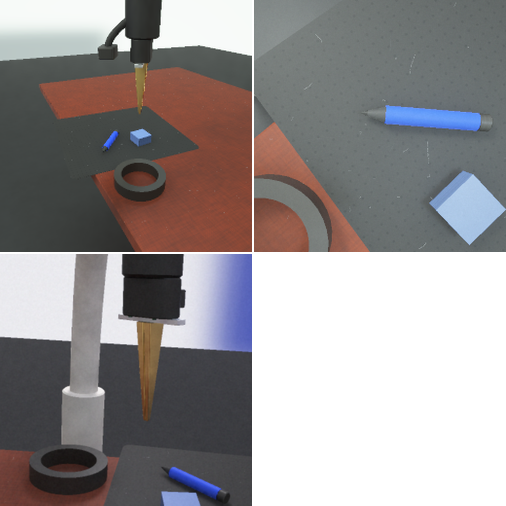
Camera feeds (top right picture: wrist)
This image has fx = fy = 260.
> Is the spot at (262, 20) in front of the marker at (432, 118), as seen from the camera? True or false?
False
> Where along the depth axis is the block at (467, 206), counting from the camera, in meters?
Depth: 0.211 meters.
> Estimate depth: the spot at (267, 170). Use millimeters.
It's about 226 millimeters away.
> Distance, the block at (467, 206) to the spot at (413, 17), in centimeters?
16.8 centimeters or so.
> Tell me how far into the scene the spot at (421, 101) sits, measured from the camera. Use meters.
Depth: 0.236 meters.
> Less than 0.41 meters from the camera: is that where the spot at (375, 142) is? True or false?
True
